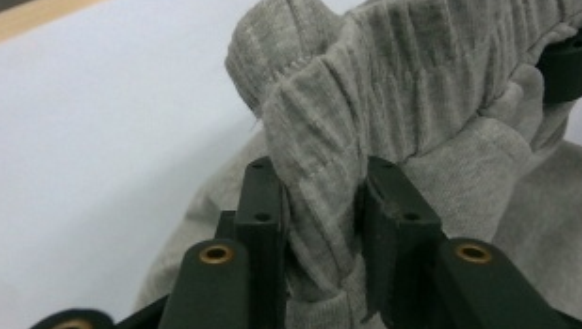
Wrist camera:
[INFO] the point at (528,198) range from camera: 20 centimeters
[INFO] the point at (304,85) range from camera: 9 centimeters
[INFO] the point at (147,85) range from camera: 27 centimeters
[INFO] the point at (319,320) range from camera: 10 centimeters
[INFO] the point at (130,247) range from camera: 20 centimeters
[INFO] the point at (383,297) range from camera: 8 centimeters
